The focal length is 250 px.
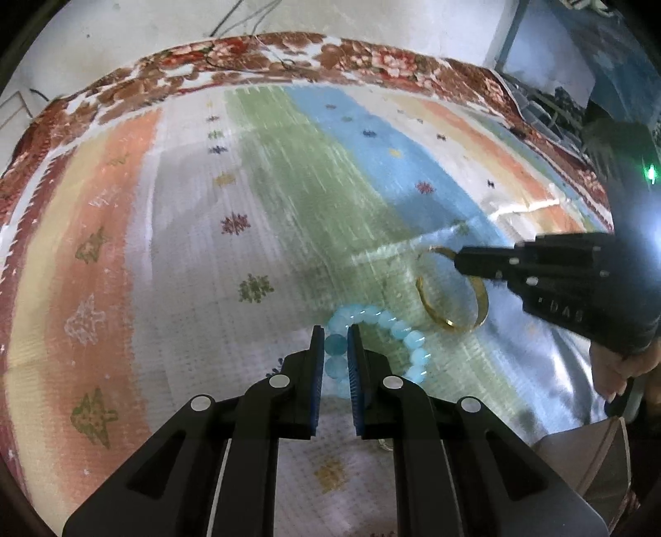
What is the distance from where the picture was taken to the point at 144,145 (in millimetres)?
229

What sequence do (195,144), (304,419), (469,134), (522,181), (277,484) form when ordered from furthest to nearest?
(469,134)
(522,181)
(195,144)
(277,484)
(304,419)

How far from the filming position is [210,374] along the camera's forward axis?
11.8cm

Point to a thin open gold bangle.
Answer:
[452, 289]

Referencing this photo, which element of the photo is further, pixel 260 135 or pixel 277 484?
pixel 260 135

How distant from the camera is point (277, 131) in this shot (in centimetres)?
27.2

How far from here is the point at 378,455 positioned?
109 millimetres

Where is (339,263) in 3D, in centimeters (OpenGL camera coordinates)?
(0.3, 0.6, -17.5)

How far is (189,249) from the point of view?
158 mm

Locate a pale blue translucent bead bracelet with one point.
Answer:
(374, 331)

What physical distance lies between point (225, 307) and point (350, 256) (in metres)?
0.09

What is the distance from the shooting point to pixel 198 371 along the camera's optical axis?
4.61 inches

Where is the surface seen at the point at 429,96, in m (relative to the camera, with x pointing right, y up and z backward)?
(0.271, 0.501, -0.557)

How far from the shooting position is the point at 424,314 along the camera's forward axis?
164mm

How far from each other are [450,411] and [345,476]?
77 millimetres

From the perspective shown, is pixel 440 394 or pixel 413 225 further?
pixel 413 225

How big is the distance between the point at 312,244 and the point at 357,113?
0.29m

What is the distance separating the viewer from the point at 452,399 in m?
0.13

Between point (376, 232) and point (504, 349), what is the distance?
5.48 inches
